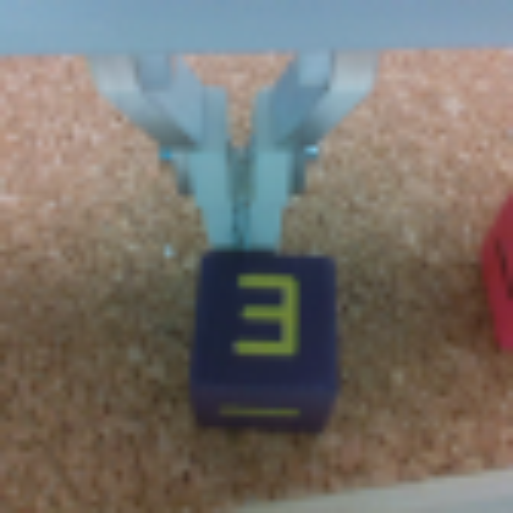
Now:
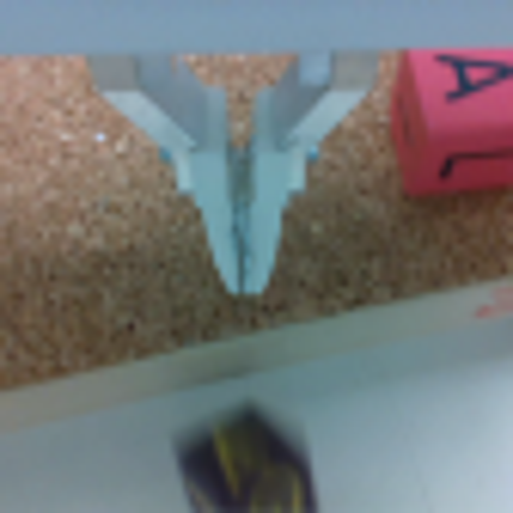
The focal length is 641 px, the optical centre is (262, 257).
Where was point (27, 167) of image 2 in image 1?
[90, 280]
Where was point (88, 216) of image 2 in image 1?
[151, 342]
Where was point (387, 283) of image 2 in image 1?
[480, 456]
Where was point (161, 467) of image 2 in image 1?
out of view
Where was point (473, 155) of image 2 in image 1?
out of view
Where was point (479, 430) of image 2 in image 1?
out of view
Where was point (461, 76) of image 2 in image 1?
out of view
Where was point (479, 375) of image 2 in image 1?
out of view
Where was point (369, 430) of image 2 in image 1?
out of view
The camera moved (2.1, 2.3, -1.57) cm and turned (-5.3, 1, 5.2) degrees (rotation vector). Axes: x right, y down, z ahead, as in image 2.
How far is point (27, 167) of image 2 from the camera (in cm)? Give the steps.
In image 1: (90, 280)
Lens distortion: small
With the camera's turn undone = (90, 280) rotated by (5.3, -1, -5.2) degrees = (78, 237)
Shift in y = 237 - 167 = 70 px
Pixels from centre = 237 - 257 = -20 px
Depth = (focal length * move down - pixels from centre * move ahead) / shift = (641 * 2.3 - (-20) * (-1.57)) / 70 = (1474.3 - 31.4) / 70 = 1442.9 / 70 = 20.6 cm
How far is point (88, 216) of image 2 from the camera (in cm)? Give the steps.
In image 1: (151, 342)
Lens distortion: small
With the camera's turn undone = (151, 342) rotated by (5.3, -1, -5.2) degrees = (146, 293)
Shift in y = 293 - 216 = 77 px
Pixels from centre = 293 - 257 = 36 px
Depth = (focal length * move down - pixels from centre * move ahead) / shift = (641 * 2.3 - 36 * (-1.57)) / 77 = (1474.3 - (-56.52)) / 77 = 1530.82 / 77 = 19.9 cm
